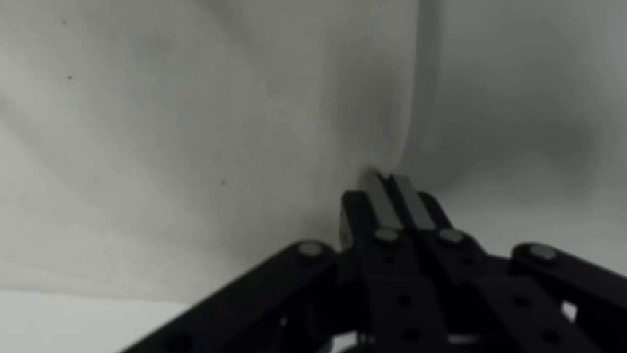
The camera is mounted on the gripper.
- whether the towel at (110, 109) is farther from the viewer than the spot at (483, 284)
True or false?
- true
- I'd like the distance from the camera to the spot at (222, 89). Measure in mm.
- 169 millimetres
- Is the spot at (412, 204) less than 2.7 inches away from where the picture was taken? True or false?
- false
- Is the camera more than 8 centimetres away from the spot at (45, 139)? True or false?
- true
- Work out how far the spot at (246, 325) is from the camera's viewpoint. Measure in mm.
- 98 millimetres
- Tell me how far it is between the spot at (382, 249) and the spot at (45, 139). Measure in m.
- 0.122 metres
